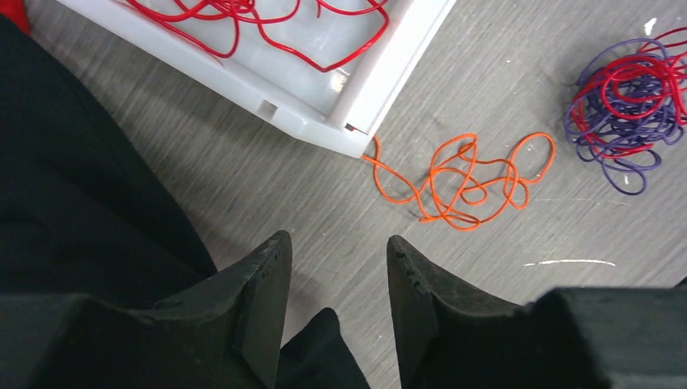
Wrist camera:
the black garment seen at [73, 203] forward separation from the gripper tips along the tool axis: 0.020 metres.
jaw tips to the white bin seen at [356, 121] forward along the approach axis: 0.070 metres.
gripper lateral delta to the black garment seen at [73, 203]: Left 0.124 metres.
side shift to align with the white bin seen at [356, 121]: Right 0.010 metres.
